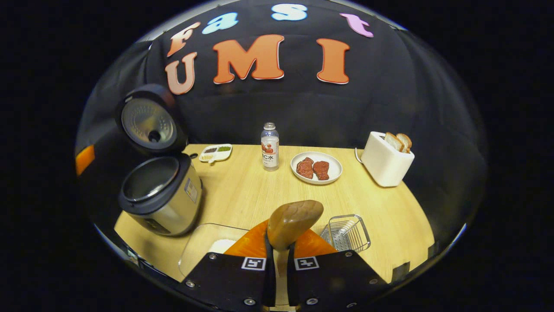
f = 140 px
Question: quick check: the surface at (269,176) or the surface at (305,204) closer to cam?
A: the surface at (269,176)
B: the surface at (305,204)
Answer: B: the surface at (305,204)

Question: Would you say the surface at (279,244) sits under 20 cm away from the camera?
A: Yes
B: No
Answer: A: Yes

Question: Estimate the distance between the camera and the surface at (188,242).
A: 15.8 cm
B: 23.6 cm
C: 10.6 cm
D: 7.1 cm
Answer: B: 23.6 cm

